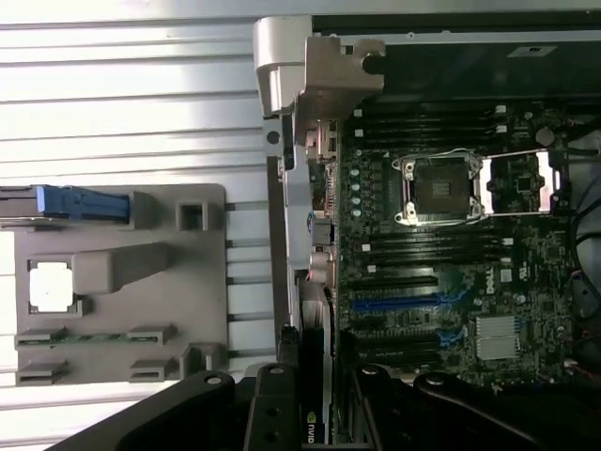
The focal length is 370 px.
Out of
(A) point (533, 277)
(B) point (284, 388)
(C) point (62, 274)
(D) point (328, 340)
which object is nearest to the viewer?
(B) point (284, 388)

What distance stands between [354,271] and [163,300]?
20.3cm

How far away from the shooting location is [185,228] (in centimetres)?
35.8

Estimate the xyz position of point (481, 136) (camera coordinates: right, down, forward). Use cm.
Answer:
(19.0, -9.8, 38.5)

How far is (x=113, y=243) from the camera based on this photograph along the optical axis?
0.386 m

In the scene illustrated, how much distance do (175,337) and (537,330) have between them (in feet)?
1.278

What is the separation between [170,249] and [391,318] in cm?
24.4

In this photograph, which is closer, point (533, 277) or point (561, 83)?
point (561, 83)

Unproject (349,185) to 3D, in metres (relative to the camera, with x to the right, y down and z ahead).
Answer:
(0.052, -0.046, 0.381)

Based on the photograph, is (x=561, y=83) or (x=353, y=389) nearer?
(x=353, y=389)

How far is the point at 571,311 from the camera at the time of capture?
0.396 m

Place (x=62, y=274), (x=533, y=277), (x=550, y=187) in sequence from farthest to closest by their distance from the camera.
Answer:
1. (x=533, y=277)
2. (x=62, y=274)
3. (x=550, y=187)

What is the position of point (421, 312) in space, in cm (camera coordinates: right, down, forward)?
(12.8, 8.7, 38.9)

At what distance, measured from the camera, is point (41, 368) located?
1.204 feet

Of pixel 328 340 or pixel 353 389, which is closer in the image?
pixel 353 389

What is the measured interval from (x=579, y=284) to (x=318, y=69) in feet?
1.393

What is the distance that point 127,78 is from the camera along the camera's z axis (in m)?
0.392

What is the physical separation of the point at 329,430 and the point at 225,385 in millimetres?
54

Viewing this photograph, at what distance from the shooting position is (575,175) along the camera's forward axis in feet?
1.328

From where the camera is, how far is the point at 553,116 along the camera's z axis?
39.2 centimetres

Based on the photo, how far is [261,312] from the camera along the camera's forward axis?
401 mm

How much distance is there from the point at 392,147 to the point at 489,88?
4.21 inches

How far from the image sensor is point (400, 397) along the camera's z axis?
89mm
